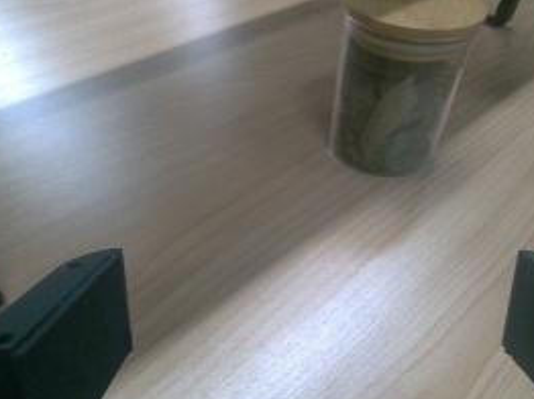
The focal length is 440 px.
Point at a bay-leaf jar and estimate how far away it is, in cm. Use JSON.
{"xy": [398, 94], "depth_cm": 21.7}
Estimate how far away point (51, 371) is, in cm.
6.7
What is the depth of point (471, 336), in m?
0.186
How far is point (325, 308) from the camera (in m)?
0.194
